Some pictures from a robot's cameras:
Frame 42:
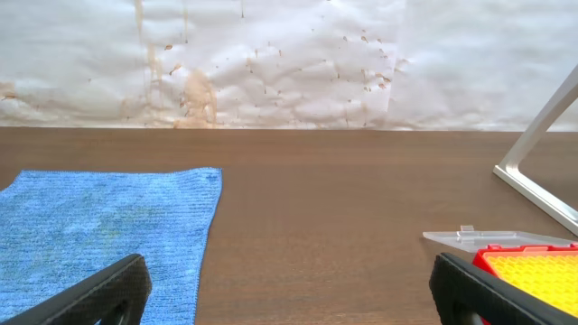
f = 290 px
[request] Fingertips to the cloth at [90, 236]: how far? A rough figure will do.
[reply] 32 centimeters
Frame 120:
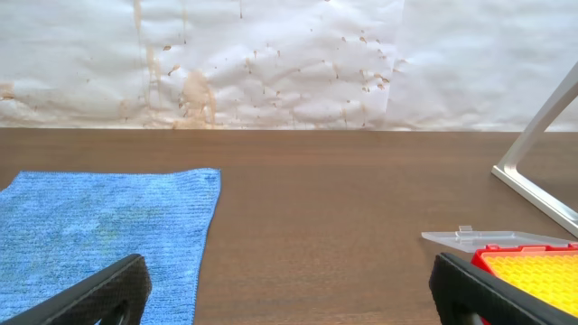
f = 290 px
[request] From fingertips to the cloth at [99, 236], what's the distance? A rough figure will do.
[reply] 32 centimeters
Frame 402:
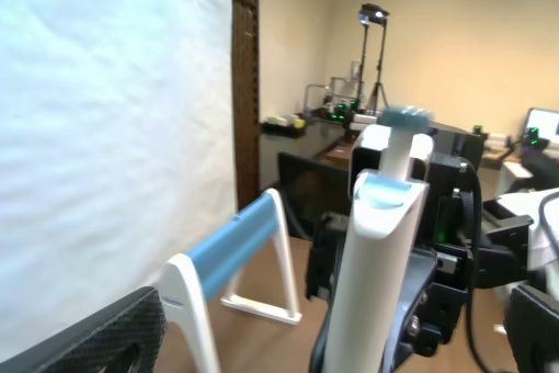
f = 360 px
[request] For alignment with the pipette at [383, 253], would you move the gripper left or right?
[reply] Right
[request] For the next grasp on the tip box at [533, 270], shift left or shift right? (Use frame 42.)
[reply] Right
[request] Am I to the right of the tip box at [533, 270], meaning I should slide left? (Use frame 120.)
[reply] No
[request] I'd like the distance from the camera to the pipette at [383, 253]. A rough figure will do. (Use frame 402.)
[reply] 12 centimeters
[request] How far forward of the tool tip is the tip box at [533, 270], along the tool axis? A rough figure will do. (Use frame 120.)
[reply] 13 centimeters
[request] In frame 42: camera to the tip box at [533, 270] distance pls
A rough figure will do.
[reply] 25 centimeters
